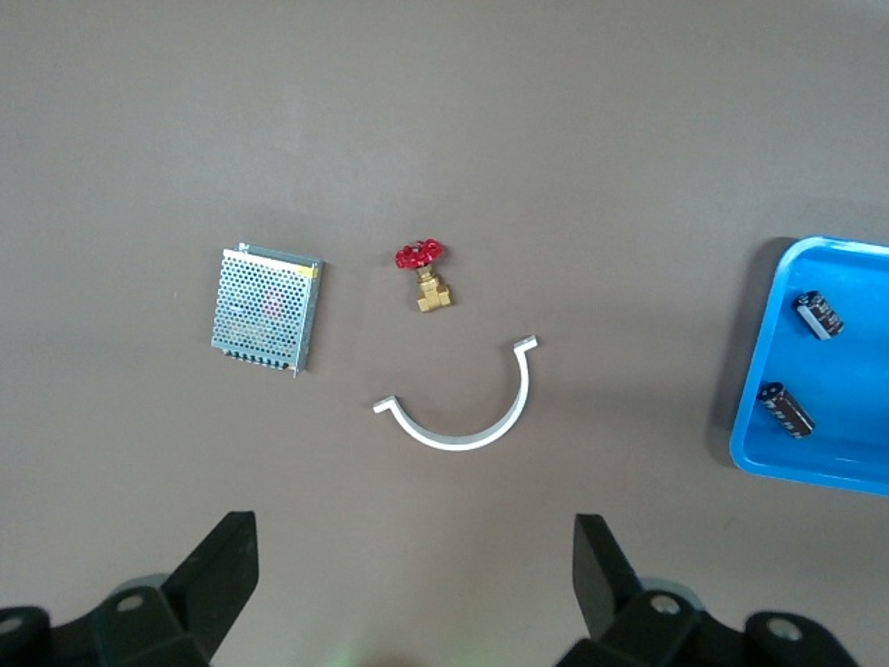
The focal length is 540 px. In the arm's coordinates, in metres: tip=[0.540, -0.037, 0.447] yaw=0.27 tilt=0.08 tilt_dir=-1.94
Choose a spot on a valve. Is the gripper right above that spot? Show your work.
Valve: pixel (418, 256)
Spot straight below the gripper: (459, 333)
Offset right in the picture ≈ -0.038 m
Offset up in the picture ≈ 0.087 m
Picture right, in the arm's axes = (cos(yaw), sin(yaw)) = (cos(0.27), sin(0.27)) = (0.964, 0.267)
Picture up, in the arm's axes = (-sin(yaw), cos(yaw)) = (-0.267, 0.964)
Move = offset right * picture right + offset up * picture up = -0.038 * (0.964, 0.267) + 0.087 * (-0.267, 0.964) = (-0.060, 0.074) m
New position = tip + move = (0.540, -0.037) + (-0.060, 0.074) = (0.480, 0.037) m
Distance to move = sqrt((-0.060)^2 + 0.074^2) = 0.095 m
Lined up (within 0.02 m)? 0.095 >= 0.02, so no
